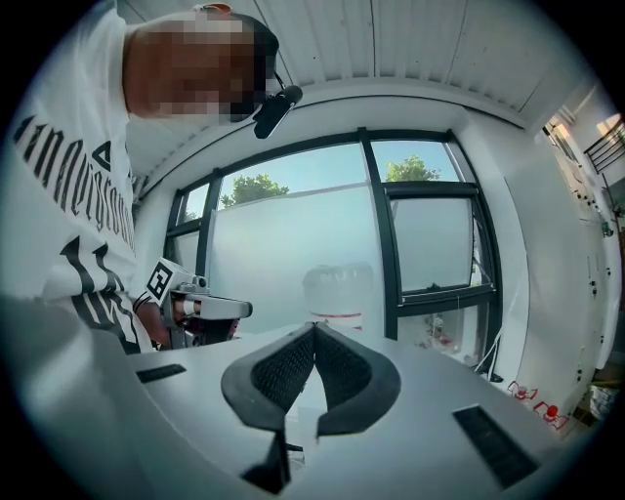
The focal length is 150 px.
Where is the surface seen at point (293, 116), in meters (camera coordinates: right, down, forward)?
(-0.187, -1.191, 1.040)

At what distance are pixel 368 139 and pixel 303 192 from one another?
2.494 ft

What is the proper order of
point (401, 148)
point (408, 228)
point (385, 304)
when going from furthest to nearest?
1. point (401, 148)
2. point (408, 228)
3. point (385, 304)

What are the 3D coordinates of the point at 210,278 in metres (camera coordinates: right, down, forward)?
(-1.081, 0.295, 1.335)

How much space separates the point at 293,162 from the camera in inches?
52.04

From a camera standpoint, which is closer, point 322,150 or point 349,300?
point 349,300

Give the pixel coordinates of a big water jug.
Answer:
(337, 292)

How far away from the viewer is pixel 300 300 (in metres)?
1.082

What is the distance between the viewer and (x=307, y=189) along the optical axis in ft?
4.017

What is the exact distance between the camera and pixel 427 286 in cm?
93.7

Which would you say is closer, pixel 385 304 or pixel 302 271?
pixel 385 304

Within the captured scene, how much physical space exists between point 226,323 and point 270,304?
0.983 metres

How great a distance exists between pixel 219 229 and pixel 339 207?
1242 mm

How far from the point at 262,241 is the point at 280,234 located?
0.607 feet

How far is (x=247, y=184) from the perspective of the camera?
1423 millimetres

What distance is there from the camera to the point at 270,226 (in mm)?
1241

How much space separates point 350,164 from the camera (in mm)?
1185

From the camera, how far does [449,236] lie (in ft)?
3.061
